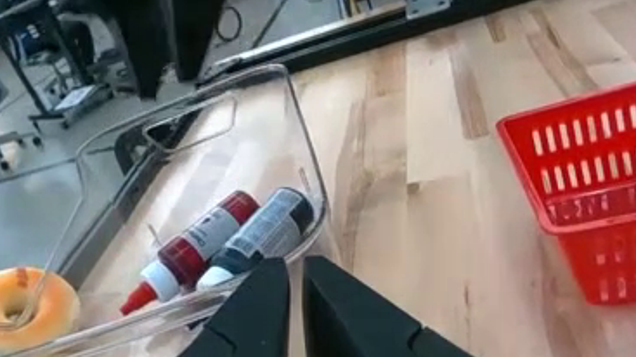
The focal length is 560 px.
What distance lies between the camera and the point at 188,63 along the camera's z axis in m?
0.296

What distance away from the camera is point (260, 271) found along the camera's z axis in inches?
3.80

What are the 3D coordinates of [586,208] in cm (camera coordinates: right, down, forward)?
(14.8, 1.7, 33.4)

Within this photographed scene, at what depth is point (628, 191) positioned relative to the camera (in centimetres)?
33.4

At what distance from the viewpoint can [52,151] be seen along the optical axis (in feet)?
12.583

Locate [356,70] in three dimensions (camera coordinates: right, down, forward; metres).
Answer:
(0.041, -0.124, 0.657)

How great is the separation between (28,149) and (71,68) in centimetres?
72.9

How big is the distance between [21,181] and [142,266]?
359.5 cm

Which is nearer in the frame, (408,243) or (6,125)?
(408,243)

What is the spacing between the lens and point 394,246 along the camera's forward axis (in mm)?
360

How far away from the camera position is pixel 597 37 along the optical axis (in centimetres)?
52.0

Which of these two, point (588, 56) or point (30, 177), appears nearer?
point (588, 56)

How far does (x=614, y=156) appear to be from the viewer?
13.25 inches

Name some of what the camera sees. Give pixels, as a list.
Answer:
- container (203, 208)

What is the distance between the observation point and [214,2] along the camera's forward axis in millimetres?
294

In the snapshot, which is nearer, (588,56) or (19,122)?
(588,56)

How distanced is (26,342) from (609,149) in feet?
1.227

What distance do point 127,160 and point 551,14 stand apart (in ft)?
1.561
